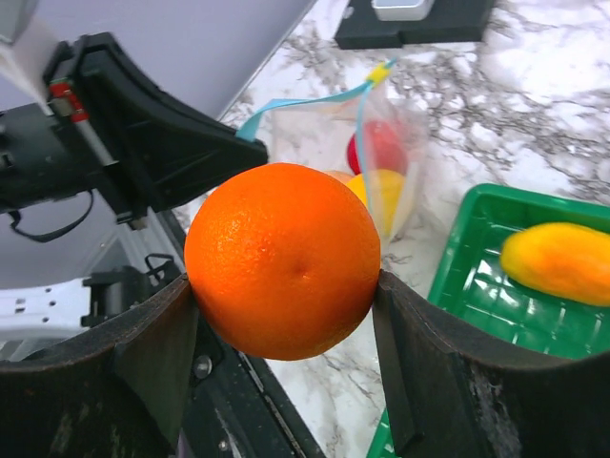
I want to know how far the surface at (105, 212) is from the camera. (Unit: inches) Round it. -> 28 in
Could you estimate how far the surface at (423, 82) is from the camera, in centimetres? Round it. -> 46 cm
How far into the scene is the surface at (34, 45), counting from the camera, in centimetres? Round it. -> 18 cm
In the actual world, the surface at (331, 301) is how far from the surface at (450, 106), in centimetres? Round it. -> 39 cm
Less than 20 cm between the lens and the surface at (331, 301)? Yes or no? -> yes
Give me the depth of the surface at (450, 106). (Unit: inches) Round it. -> 17 in
